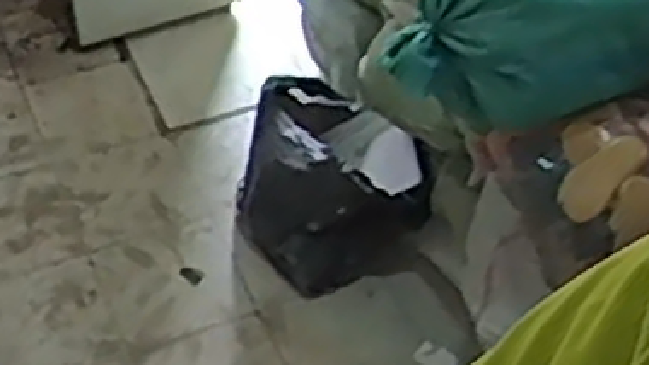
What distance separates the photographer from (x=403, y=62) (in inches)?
63.46

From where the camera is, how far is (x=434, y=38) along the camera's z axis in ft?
5.28

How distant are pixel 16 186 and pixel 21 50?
1.408ft

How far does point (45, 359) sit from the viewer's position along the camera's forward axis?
224.8cm

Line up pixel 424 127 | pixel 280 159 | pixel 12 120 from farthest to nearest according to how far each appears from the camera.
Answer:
pixel 12 120 > pixel 280 159 > pixel 424 127

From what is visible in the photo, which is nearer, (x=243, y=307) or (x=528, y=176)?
(x=528, y=176)

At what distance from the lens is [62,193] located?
264.2cm

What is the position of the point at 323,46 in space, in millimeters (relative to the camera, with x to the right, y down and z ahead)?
(-3, -339, 2792)

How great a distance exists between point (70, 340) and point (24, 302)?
0.459ft

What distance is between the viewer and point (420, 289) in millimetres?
2454

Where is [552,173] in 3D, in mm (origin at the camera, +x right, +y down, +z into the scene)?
(326, -13, 1611)

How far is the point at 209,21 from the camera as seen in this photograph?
2827 millimetres

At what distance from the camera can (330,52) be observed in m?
2.78

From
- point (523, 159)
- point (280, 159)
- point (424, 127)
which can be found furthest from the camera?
point (280, 159)

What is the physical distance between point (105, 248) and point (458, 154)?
0.83m

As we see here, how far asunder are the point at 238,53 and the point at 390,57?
4.102ft

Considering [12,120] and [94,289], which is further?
[12,120]

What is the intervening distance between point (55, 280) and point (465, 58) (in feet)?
3.85

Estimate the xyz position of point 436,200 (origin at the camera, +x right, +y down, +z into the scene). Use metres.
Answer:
(0.223, 0.036, 2.245)

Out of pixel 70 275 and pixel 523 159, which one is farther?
pixel 70 275

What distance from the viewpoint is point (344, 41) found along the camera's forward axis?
9.090 ft

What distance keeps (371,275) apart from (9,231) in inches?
31.71

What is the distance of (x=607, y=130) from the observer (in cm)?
162.0
